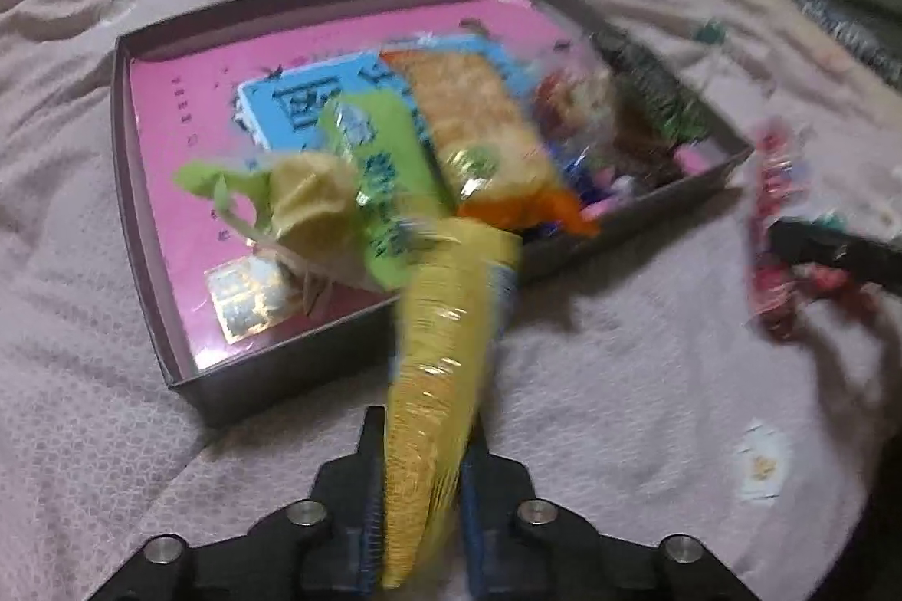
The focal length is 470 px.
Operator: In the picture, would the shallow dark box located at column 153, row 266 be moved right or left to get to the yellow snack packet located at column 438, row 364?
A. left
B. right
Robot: B. right
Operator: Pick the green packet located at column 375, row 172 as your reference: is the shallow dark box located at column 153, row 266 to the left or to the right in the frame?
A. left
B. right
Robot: A. left
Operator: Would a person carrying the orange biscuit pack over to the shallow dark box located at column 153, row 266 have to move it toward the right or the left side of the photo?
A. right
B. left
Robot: B. left
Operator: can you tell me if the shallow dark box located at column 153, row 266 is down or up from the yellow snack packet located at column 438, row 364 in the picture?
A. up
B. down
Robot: A. up
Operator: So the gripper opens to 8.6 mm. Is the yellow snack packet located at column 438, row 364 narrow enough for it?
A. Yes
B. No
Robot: B. No
